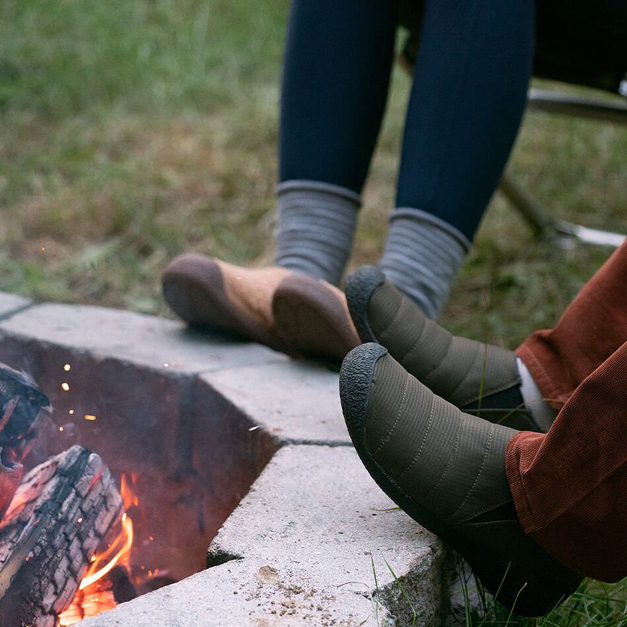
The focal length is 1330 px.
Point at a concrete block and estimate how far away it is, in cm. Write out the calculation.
Position in the image: (286, 399)
Edge pixels: (204, 374), (343, 419)
Span in pixels = √((343 - 204)² + (419 - 374)²) = 146 px
Actual span ≈ 15.9 cm
Distance from the camera = focal length × actual span / span in pixels = 1330 × 15.9 / 146 = 144.8 cm
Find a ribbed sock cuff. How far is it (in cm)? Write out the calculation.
Position in the image: (422, 257)
Edge pixels: (410, 207), (436, 317)
Span in pixels = √((436 - 410)² + (317 - 207)²) = 113 px
Actual span ≈ 13.0 cm
Distance from the camera = focal length × actual span / span in pixels = 1330 × 13.0 / 113 = 153.0 cm
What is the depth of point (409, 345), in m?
1.368
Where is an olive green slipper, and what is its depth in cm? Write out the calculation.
Position in the image: (447, 477)
Edge pixels: (347, 357), (552, 607)
Span in pixels = √((552 - 347)² + (607 - 357)²) = 323 px
Actual span ≈ 28.7 cm
Distance from the camera = focal length × actual span / span in pixels = 1330 × 28.7 / 323 = 118.2 cm
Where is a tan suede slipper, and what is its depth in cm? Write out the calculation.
Position in the image: (226, 297)
Edge pixels: (163, 273), (292, 350)
Span in pixels = √((292 - 163)² + (350 - 273)²) = 150 px
Actual span ≈ 17.5 cm
Distance from the camera = focal length × actual span / span in pixels = 1330 × 17.5 / 150 = 155.2 cm
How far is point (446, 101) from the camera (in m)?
1.492
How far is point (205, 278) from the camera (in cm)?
150.9
